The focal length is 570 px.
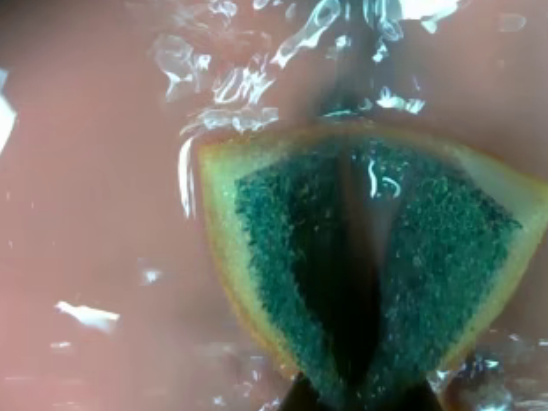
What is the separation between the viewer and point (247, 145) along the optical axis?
9.6 cm

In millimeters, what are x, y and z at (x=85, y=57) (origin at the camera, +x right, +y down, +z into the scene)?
(-31, -25, 100)

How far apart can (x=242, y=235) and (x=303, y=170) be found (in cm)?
1.4

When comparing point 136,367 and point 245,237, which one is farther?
point 136,367

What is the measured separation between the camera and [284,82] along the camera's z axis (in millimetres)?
96

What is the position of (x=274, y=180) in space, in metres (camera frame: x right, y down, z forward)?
(0.000, -0.004, 0.089)

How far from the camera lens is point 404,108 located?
0.310 ft

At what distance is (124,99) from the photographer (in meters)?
0.102

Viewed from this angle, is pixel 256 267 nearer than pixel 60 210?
Yes

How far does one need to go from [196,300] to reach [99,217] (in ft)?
0.075

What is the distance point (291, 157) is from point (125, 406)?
6.1 cm

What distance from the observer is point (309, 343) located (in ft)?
0.268

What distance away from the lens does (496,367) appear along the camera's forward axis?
0.351ft

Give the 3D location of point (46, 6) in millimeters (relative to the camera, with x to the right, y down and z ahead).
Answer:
(-37, -33, 99)

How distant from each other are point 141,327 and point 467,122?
0.071 meters

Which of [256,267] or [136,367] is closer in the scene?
[256,267]

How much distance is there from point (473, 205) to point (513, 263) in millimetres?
15

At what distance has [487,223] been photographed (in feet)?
0.286

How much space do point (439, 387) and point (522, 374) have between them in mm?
17

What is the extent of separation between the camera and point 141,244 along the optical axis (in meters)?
0.108

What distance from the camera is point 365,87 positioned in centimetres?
9.4
